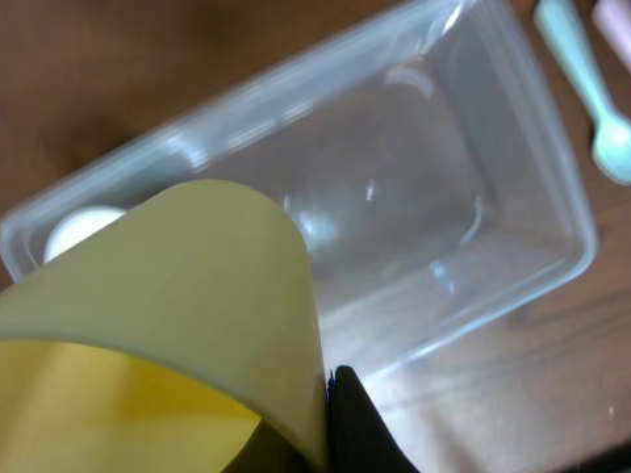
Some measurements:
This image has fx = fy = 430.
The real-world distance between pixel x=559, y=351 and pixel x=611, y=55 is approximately 245 mm.
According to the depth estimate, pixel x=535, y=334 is 366 mm from the camera.
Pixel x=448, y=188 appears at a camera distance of 341 mm.
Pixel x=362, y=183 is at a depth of 337 mm.
